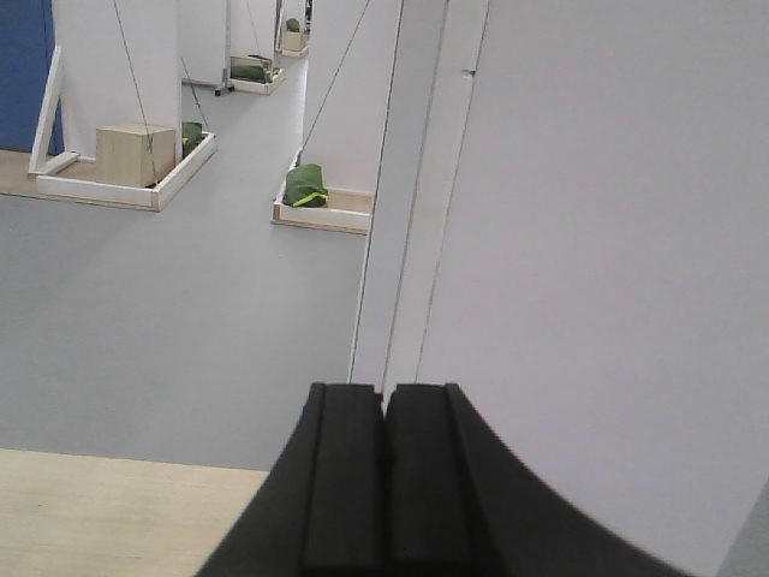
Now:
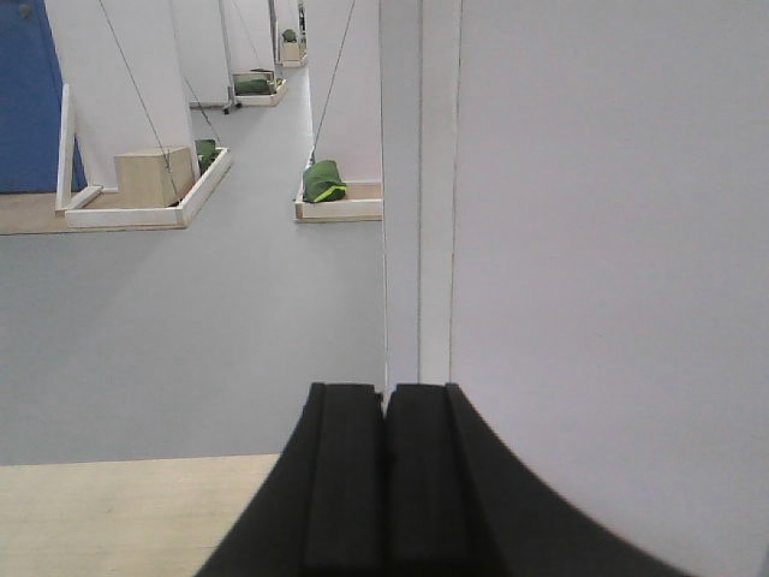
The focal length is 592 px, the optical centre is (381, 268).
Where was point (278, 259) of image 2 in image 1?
[248, 259]
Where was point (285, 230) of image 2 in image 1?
[260, 230]
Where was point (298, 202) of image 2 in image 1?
[277, 203]
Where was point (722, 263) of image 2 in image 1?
[673, 389]
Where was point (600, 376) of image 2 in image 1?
[544, 474]
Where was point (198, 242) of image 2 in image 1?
[170, 228]
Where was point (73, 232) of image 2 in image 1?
[42, 198]
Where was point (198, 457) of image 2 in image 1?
[138, 460]
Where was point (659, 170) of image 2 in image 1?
[627, 297]
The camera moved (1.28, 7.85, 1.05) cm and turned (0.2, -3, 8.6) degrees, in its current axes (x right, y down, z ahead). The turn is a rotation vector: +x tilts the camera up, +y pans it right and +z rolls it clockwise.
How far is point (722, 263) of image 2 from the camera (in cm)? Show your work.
Match in image 1: (673, 389)
Lens distortion: small
Corrected for the turn = (673, 389) rotated by (-0.2, 3, -8.6) degrees = (728, 346)
Parallax in y = 346 − 263 = 83 px
Pixels from centre = 346 − 268 = 78 px
Depth = (focal length × move down − pixels from centre × move ahead) ÷ parallax = (592 × 7.85 − 78 × 1.05) ÷ 83 = (4647.2 − 81.9) ÷ 83 = 4565.3 ÷ 83 = 55.0 cm
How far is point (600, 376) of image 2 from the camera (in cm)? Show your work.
Match in image 1: (544, 474)
Lens distortion: small
Corrected for the turn = (544, 474) rotated by (-0.2, 3, -8.6) degrees = (608, 450)
Parallax in y = 450 − 376 = 74 px
Pixels from centre = 450 − 268 = 182 px
Depth = (focal length × move down − pixels from centre × move ahead) ÷ parallax = (592 × 7.85 − 182 × 1.05) ÷ 74 = (4647.2 − 191.1) ÷ 74 = 4456.1 ÷ 74 = 60.2 cm
